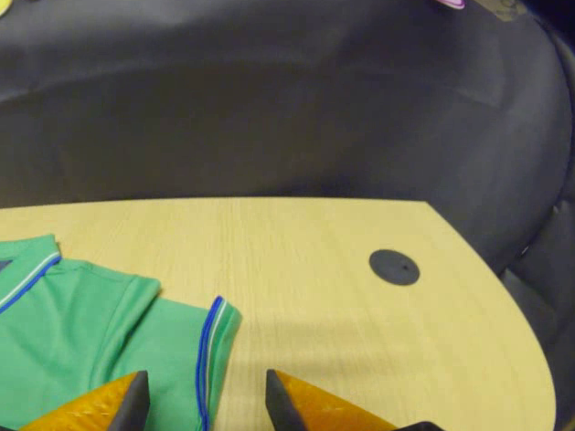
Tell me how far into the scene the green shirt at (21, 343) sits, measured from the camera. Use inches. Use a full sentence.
In this image, the depth of the green shirt at (21, 343) is roughly 4.7 in.

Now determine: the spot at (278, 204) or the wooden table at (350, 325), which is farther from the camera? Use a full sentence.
Of the pair the spot at (278, 204) and the wooden table at (350, 325), the one farther out is the spot at (278, 204).

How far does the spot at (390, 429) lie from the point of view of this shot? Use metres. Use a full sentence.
Looking through the camera, the spot at (390, 429) is about 0.075 m away.

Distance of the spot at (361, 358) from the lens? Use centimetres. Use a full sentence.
In camera coordinates, the spot at (361, 358) has a depth of 17.3 cm.

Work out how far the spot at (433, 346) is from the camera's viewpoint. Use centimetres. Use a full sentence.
The range from the camera to the spot at (433, 346) is 18.6 cm.

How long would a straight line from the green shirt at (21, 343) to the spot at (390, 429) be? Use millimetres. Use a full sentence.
The 3D distance between the green shirt at (21, 343) and the spot at (390, 429) comes to 228 mm.

